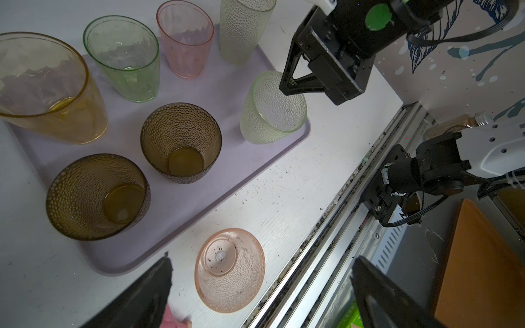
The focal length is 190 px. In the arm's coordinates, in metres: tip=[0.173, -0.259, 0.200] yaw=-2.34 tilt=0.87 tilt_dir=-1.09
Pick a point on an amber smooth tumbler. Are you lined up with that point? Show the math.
Amber smooth tumbler: pixel (48, 93)
Spot straight below the gripper: (212, 244)
Error right in the image ≈ -0.208 m
Error up in the image ≈ 0.162 m
Image right, in the arm's axes = (cos(yaw), sin(yaw)) = (cos(-2.34), sin(-2.34)) = (-0.696, -0.718)
Image up, in the arm's axes = (-sin(yaw), cos(yaw)) = (0.718, -0.696)
Move = error right × image right + error up × image up = -0.208 × (-0.696, -0.718) + 0.162 × (0.718, -0.696) = (0.261, 0.037) m
New position = tip + move = (0.173, -0.259) + (0.261, 0.037) = (0.434, -0.222) m
Distance to move = √(0.261² + 0.037²) = 0.264 m
Lined up (within 0.02 m)? 0.264 ≥ 0.02, so no
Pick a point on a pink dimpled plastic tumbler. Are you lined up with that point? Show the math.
Pink dimpled plastic tumbler: pixel (230, 270)
Spot straight below the gripper: (212, 244)
Error right in the image ≈ 0.025 m
Error up in the image ≈ -0.032 m
Image right, in the arm's axes = (cos(yaw), sin(yaw)) = (cos(-2.34), sin(-2.34)) = (-0.696, -0.718)
Image up, in the arm's axes = (-sin(yaw), cos(yaw)) = (0.718, -0.696)
Move = error right × image right + error up × image up = 0.025 × (-0.696, -0.718) + (-0.032) × (0.718, -0.696) = (-0.040, 0.004) m
New position = tip + move = (0.173, -0.259) + (-0.040, 0.004) = (0.133, -0.255) m
Distance to move = √((-0.040)² + 0.004²) = 0.040 m
Lined up (within 0.02 m)? 0.040 ≥ 0.02, so no
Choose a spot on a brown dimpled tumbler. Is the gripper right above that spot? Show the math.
Brown dimpled tumbler: pixel (96, 195)
Spot straight below the gripper: (212, 244)
Error right in the image ≈ -0.138 m
Error up in the image ≈ 0.054 m
Image right, in the arm's axes = (cos(yaw), sin(yaw)) = (cos(-2.34), sin(-2.34)) = (-0.696, -0.718)
Image up, in the arm's axes = (-sin(yaw), cos(yaw)) = (0.718, -0.696)
Move = error right × image right + error up × image up = -0.138 × (-0.696, -0.718) + 0.054 × (0.718, -0.696) = (0.135, 0.062) m
New position = tip + move = (0.173, -0.259) + (0.135, 0.062) = (0.308, -0.197) m
Distance to move = √(0.135² + 0.062²) = 0.149 m
Lined up (within 0.02 m)? 0.149 ≥ 0.02, so no
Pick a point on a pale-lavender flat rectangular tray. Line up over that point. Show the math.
Pale-lavender flat rectangular tray: pixel (241, 158)
Spot straight below the gripper: (212, 244)
Error right in the image ≈ 0.036 m
Error up in the image ≈ 0.122 m
Image right, in the arm's axes = (cos(yaw), sin(yaw)) = (cos(-2.34), sin(-2.34)) = (-0.696, -0.718)
Image up, in the arm's axes = (-sin(yaw), cos(yaw)) = (0.718, -0.696)
Move = error right × image right + error up × image up = 0.036 × (-0.696, -0.718) + 0.122 × (0.718, -0.696) = (0.063, -0.111) m
New position = tip + move = (0.173, -0.259) + (0.063, -0.111) = (0.236, -0.370) m
Distance to move = √(0.063² + (-0.111)²) = 0.128 m
Lined up before moving (within 0.02 m)? 0.128 ≥ 0.02, so no
